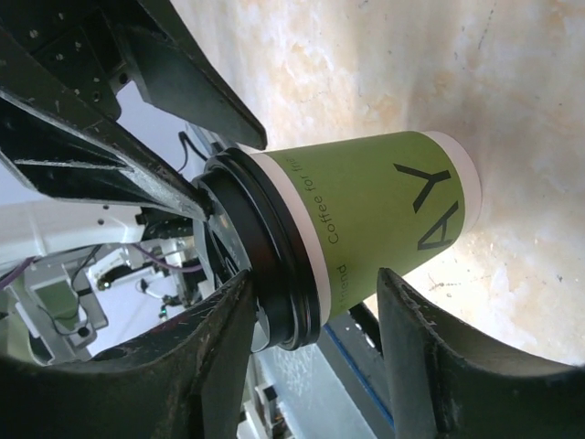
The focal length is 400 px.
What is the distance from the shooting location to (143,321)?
13.631ft

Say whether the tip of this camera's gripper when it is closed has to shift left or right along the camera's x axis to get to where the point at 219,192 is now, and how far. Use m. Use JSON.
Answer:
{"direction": "left", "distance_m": 0.036}

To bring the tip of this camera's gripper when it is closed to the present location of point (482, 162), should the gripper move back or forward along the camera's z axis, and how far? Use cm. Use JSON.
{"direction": "forward", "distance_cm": 3.1}

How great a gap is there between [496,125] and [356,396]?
1.110 ft

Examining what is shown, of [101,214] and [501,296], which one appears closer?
[501,296]

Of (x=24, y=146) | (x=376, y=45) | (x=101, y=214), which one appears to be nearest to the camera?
(x=24, y=146)

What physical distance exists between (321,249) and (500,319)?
0.122m

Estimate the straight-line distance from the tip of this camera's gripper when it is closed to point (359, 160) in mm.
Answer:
53

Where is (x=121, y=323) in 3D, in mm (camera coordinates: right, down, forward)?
(-1718, 1051, 4144)

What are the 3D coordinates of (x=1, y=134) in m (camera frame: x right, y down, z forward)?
(-0.112, -0.033, 0.163)

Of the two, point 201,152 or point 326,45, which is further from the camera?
point 201,152

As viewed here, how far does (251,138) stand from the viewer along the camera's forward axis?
0.640 ft

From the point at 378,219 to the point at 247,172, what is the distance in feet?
0.178

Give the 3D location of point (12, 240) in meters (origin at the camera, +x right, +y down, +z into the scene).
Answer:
(-0.291, 0.023, 0.438)

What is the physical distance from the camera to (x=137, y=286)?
13.543 ft

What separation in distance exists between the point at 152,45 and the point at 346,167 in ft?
0.343

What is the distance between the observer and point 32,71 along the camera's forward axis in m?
0.141

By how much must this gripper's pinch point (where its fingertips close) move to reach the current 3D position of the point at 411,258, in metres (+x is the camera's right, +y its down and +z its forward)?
(0.042, -0.005, 0.019)

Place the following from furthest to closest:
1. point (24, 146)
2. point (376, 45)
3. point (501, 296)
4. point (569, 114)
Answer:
point (376, 45)
point (501, 296)
point (24, 146)
point (569, 114)

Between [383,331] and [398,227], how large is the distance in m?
0.047

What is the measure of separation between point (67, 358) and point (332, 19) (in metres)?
0.894

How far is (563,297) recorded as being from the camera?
6.32 inches

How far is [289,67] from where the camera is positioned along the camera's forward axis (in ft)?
1.100

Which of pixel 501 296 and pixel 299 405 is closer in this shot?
pixel 501 296

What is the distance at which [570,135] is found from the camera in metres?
0.138

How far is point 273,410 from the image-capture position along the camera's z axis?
2.929ft

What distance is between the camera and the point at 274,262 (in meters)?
0.138
